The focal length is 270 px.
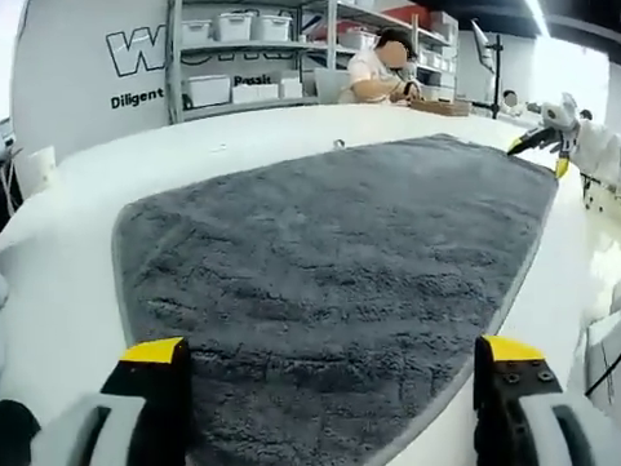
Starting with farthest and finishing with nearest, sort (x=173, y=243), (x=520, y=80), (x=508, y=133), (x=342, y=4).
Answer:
(x=520, y=80), (x=342, y=4), (x=508, y=133), (x=173, y=243)

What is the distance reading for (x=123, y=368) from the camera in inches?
2.96

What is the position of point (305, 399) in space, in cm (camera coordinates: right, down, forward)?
(-0.3, 7.3, 10.4)

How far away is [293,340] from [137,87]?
9.045ft

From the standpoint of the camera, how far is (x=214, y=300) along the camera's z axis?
157mm

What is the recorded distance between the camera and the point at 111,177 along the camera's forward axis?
390 mm

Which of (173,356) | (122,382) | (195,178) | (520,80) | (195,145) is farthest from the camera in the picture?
(520,80)

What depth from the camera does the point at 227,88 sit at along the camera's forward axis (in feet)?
7.014

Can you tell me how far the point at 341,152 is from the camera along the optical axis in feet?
1.442

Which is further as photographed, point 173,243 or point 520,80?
point 520,80

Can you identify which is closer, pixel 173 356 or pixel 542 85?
pixel 173 356

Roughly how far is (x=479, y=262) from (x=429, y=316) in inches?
3.05

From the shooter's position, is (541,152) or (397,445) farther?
(541,152)

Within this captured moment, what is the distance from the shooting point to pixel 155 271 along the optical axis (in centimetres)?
17.7

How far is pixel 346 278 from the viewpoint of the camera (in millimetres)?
175

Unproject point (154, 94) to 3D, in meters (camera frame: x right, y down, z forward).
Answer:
(-1.500, -1.269, 2.022)

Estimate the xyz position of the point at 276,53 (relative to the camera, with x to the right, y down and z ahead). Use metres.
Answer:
(-0.414, -2.009, 2.583)

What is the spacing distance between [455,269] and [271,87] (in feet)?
8.844

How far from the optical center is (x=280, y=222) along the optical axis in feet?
0.778

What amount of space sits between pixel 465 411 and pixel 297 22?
3506mm

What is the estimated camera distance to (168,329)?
134 millimetres

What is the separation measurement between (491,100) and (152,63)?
3032 millimetres

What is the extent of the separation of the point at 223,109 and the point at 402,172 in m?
2.211
